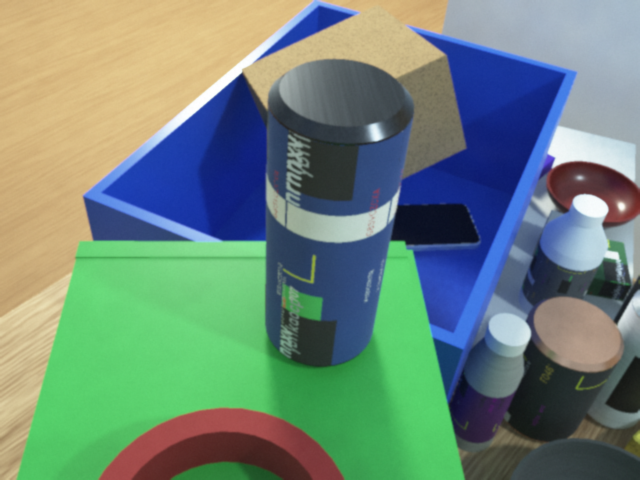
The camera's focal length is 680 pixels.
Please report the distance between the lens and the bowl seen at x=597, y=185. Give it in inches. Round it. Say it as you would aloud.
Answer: thirty-three inches
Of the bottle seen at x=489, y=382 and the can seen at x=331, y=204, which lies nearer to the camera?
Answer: the can
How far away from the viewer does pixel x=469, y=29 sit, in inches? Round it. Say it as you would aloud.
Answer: forty-three inches
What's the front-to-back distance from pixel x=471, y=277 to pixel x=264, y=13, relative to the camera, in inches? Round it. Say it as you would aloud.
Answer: seventy inches
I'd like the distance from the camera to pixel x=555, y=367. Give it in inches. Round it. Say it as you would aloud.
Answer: twenty inches
